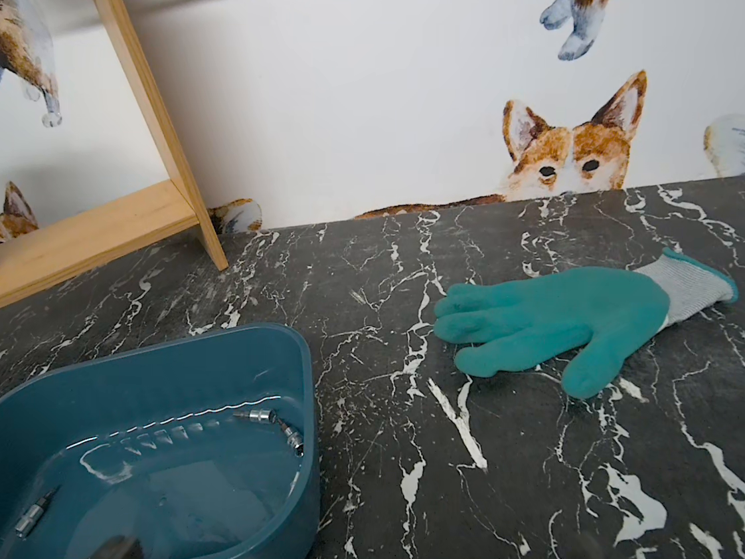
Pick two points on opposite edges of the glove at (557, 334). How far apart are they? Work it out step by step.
Physical span ≈ 18.8 cm
Endpoints: (456, 352), (699, 311)
Span in pixels = √((699 − 456)² + (352 − 311)²) = 246 px
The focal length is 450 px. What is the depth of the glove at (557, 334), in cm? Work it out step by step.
Distance = focal length × physical span ÷ span in pixels = 450 × 18.8 ÷ 246 = 34.4 cm
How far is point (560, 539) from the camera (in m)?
0.245
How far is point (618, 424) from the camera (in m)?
0.289
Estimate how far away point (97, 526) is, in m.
0.306
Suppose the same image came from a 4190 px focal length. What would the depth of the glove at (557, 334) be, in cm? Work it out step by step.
Distance = focal length × physical span ÷ span in pixels = 4190 × 18.8 ÷ 246 = 320.2 cm
